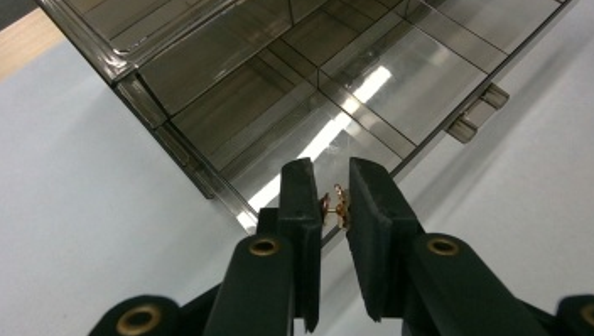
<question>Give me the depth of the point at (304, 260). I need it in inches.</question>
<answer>Around 3.1 inches.</answer>
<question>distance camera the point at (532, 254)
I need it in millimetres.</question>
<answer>Around 184 millimetres.</answer>
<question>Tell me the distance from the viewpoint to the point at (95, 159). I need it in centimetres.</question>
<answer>Around 24.1 centimetres.</answer>
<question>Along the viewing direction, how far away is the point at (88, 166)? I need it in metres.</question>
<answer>Around 0.239 metres.</answer>
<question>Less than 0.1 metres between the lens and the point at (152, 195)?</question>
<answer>No.</answer>
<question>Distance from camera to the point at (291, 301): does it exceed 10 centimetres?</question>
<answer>No.</answer>
